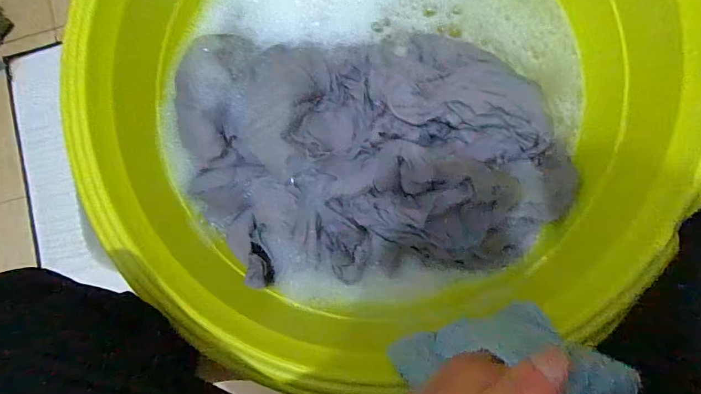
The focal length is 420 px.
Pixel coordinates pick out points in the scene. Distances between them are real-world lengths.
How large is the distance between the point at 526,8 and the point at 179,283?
0.631 m

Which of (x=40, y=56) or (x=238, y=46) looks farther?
(x=40, y=56)

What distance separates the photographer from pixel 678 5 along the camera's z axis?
0.431 m

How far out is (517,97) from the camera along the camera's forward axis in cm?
52.3

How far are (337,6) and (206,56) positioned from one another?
0.201m

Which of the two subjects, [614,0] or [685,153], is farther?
[614,0]

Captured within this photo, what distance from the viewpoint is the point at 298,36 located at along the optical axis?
0.608 metres

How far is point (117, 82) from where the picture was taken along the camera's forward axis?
1.637 feet

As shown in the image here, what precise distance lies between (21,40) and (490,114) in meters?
0.843

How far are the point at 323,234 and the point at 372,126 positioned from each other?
162mm

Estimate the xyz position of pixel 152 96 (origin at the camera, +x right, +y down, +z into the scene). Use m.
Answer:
(-0.276, -0.141, 0.561)

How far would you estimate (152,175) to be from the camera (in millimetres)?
563

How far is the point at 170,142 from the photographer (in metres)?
0.595

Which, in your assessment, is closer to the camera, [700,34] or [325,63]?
[700,34]

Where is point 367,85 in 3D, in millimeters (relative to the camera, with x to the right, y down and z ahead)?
(22, -151, 563)

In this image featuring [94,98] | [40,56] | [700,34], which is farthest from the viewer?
[40,56]

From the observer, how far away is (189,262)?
61.5 cm

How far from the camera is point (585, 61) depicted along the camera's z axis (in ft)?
1.867

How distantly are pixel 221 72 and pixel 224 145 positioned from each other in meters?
0.104

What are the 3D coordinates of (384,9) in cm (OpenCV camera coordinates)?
(4.8, -27.3, 60.1)

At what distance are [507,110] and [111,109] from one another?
48.0 centimetres

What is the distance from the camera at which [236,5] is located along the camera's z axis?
0.599 metres

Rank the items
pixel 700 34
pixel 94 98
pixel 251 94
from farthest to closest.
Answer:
pixel 251 94 → pixel 94 98 → pixel 700 34
